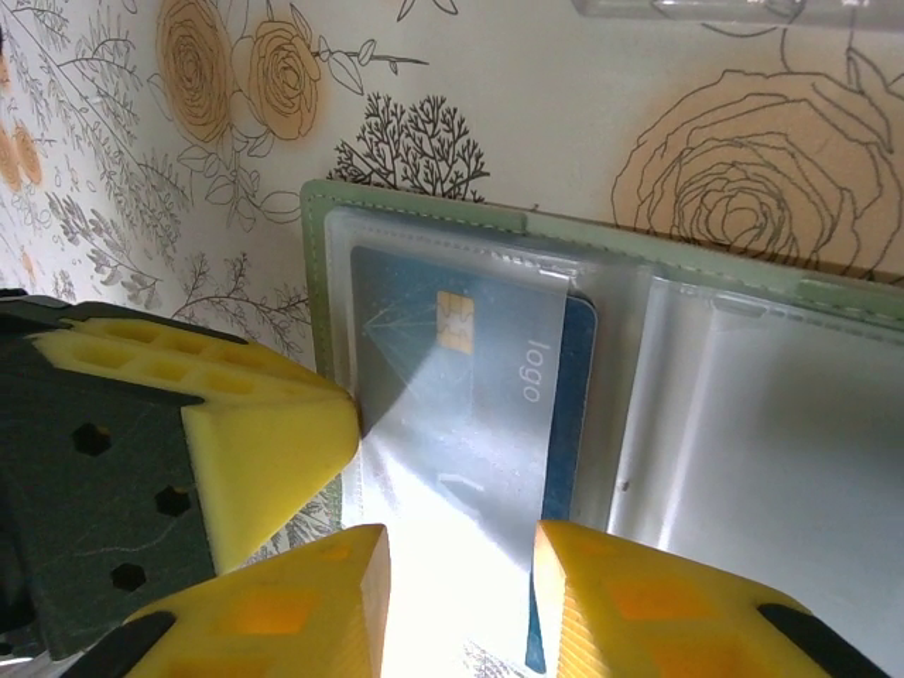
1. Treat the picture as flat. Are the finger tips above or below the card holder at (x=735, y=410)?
Below
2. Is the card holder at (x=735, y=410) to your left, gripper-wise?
No
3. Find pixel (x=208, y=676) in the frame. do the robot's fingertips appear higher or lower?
Higher
